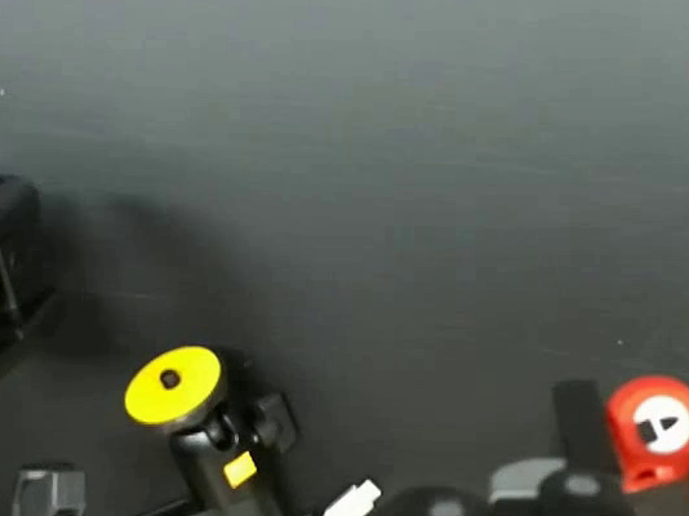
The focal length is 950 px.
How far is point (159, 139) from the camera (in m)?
0.323
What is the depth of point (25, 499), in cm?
27.5
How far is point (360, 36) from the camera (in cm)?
30.4
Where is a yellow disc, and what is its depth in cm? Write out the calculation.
Position in the image: (174, 382)
Endpoints: (125, 409), (220, 362)
Size in the image = √((220 - 125)² + (409 - 362)²) = 106 px
Actual size ≈ 3.4 cm
Distance = focal length × actual size / size in the image = 950 × 3.4 / 106 = 30.5 cm
